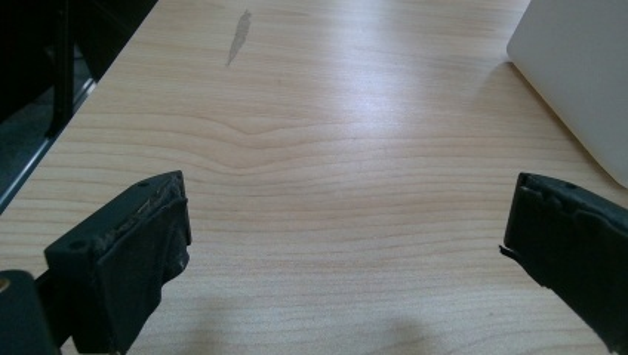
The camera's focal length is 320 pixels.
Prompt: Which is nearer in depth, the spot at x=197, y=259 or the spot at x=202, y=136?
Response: I'd say the spot at x=197, y=259.

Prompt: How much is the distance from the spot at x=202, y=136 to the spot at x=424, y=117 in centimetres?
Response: Just about 13.1 cm.

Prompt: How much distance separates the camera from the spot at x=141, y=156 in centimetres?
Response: 15.3 cm.

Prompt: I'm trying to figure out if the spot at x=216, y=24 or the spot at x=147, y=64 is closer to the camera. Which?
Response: The nearer one is the spot at x=147, y=64.

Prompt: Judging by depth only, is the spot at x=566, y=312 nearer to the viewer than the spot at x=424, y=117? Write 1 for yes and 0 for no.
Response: 1

